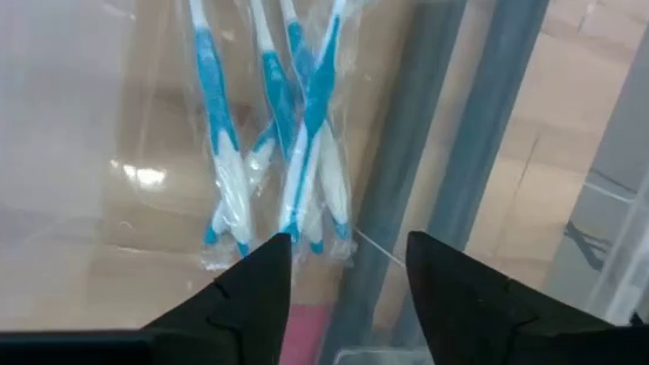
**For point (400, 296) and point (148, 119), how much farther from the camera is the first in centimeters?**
6.9 centimetres

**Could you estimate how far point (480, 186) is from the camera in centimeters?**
25.0 centimetres

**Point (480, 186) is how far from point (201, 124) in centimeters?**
17.7 centimetres

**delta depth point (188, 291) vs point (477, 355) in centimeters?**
15.5 centimetres

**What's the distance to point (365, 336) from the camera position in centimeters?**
25.3 centimetres

